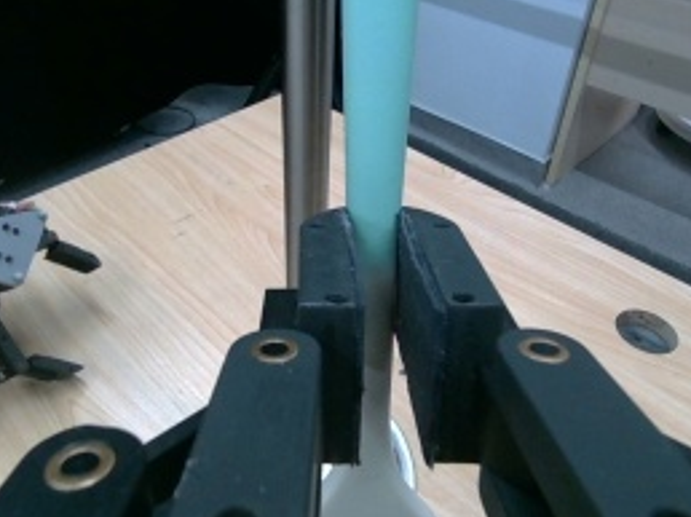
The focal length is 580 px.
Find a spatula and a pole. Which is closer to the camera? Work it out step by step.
Spatula: at (378, 100), depth: about 8.4 cm
Pole: at (309, 70), depth: about 20.6 cm
Compare the depths: 8.4 < 20.6
Answer: spatula
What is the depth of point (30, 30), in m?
1.50
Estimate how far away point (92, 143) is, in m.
1.78
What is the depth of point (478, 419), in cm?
7.9
